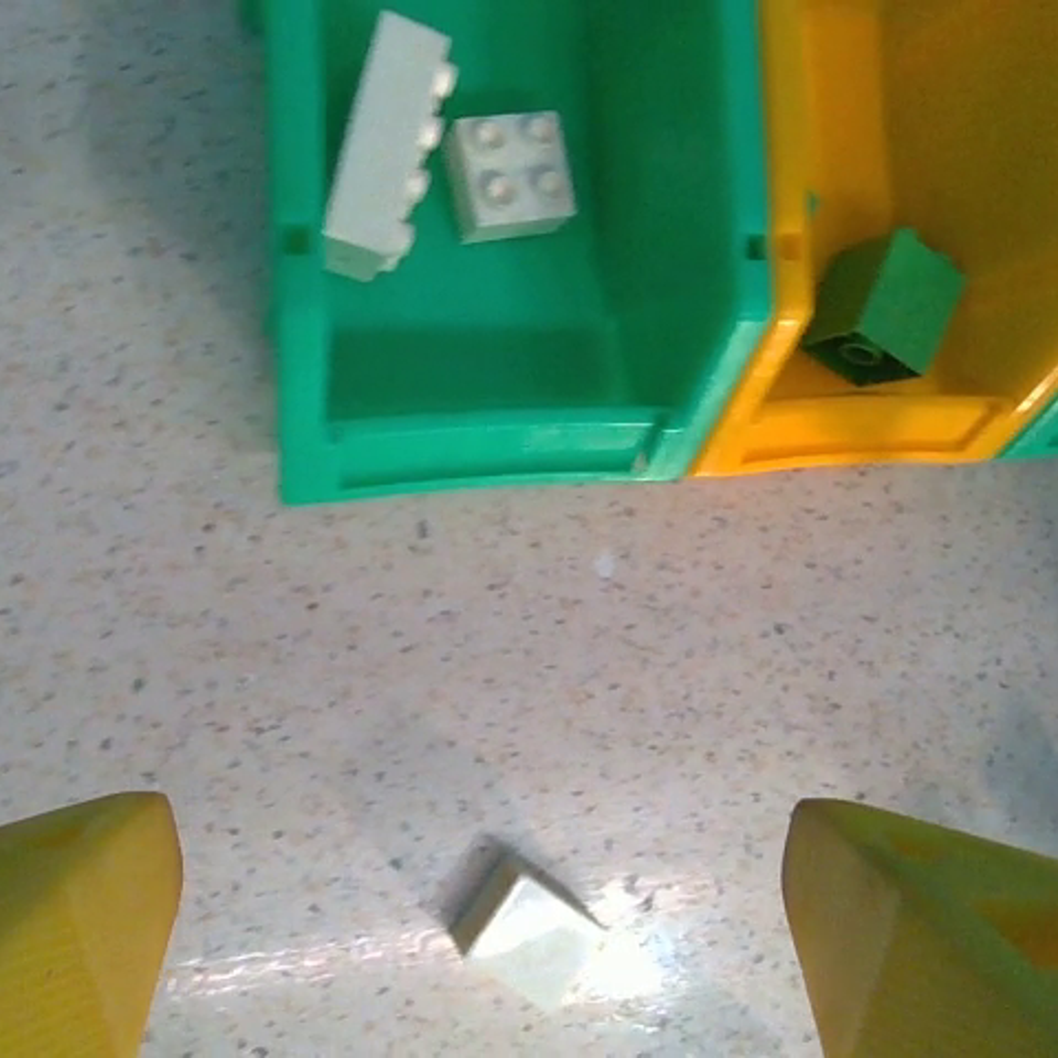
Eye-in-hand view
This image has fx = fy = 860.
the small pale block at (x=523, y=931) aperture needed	41 mm
